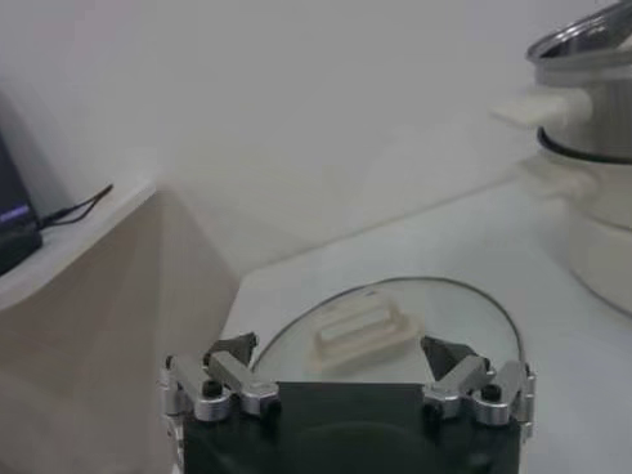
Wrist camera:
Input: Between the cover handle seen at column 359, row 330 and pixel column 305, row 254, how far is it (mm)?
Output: About 318 mm
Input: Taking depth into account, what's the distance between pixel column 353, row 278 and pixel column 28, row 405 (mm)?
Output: About 723 mm
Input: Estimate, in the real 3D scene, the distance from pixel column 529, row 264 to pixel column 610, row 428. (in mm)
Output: About 209 mm
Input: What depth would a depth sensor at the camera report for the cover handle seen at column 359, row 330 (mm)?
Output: About 390 mm
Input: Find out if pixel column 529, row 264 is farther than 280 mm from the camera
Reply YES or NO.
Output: YES
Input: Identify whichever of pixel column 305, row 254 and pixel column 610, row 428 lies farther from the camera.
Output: Pixel column 305, row 254
